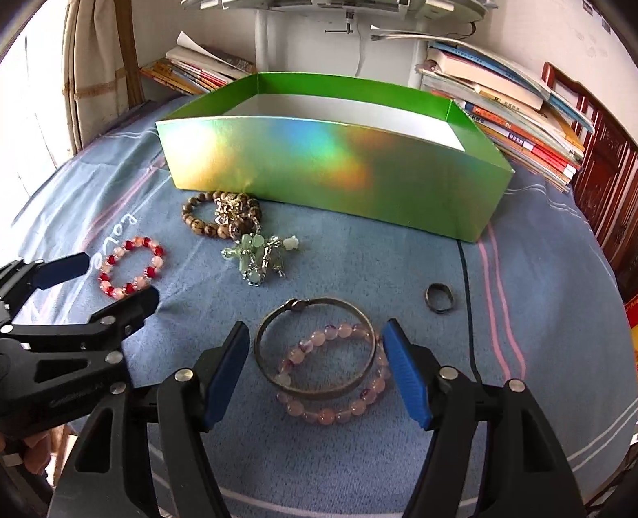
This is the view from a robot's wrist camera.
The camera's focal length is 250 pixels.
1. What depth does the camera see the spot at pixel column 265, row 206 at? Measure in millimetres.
195 mm
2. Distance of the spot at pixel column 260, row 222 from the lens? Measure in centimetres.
18.5 cm
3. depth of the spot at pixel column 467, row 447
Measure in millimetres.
41 mm
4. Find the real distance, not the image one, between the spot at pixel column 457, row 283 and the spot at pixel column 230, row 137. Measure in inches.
7.5 in
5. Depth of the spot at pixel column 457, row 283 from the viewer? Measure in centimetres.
15.5 cm
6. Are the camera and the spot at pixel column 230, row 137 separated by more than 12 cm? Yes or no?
yes
